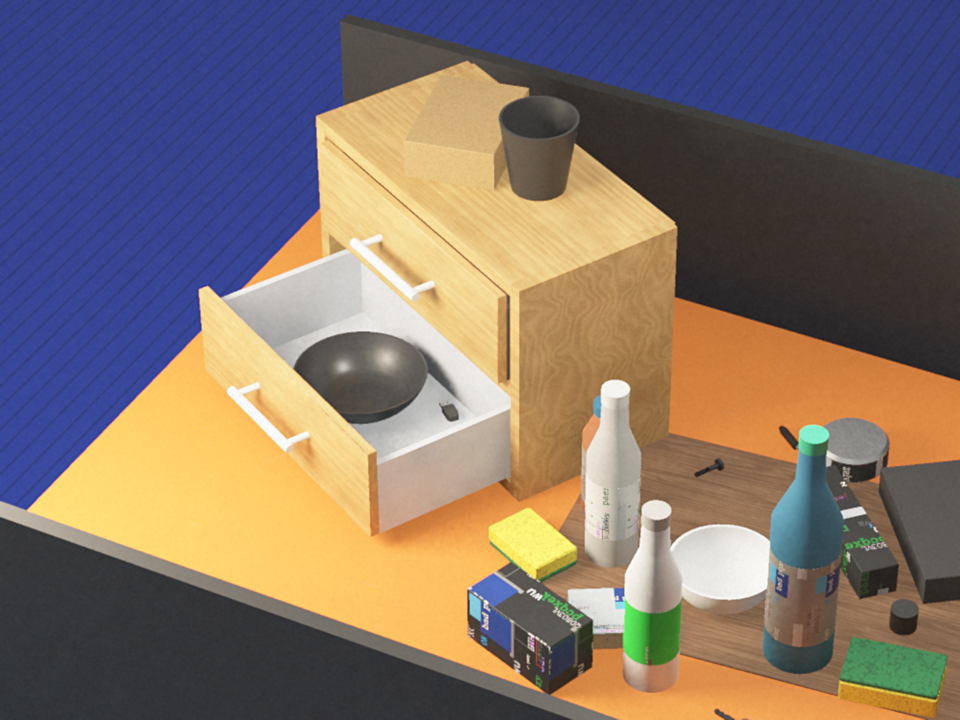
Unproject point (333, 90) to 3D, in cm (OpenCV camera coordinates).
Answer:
(-28.4, -52.2, 599.7)

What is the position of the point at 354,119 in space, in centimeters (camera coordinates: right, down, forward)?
(-14.8, -28.3, 364.7)

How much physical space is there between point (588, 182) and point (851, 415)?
44.0 cm

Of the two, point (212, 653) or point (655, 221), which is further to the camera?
point (655, 221)

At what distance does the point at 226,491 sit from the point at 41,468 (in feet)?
5.169

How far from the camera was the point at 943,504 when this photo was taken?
3491 millimetres

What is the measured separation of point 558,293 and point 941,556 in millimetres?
513

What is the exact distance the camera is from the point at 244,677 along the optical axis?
3.091 m

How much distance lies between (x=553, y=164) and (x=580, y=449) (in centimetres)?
33.9

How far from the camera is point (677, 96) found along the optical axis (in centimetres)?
597.2

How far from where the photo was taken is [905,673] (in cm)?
328.1

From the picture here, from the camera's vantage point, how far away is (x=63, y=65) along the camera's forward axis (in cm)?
607.6

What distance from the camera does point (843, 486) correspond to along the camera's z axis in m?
3.512

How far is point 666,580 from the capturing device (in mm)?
3222

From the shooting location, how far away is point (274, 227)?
5635 millimetres

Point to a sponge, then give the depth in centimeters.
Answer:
(532, 545), 345.8 centimeters

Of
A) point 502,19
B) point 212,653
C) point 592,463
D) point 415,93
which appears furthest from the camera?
point 502,19

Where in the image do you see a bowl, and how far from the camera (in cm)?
(723, 568), 345.3 cm

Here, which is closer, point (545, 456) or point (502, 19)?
point (545, 456)
